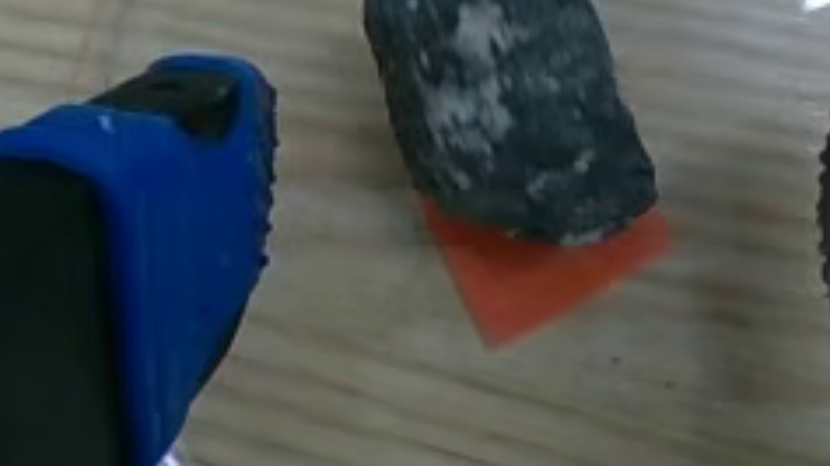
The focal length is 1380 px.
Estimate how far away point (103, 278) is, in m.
0.10
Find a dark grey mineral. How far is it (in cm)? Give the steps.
Pixel: (499, 89)
Edge pixels: (393, 136), (611, 58)
Size in the image = √((611 − 393)² + (136 − 58)²) = 232 px
Actual size ≈ 2.0 cm
Distance = focal length × actual size ÷ size in the image = 1380 × 2.0 ÷ 232 = 11.9 cm
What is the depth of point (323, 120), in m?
0.14
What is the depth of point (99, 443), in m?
0.11
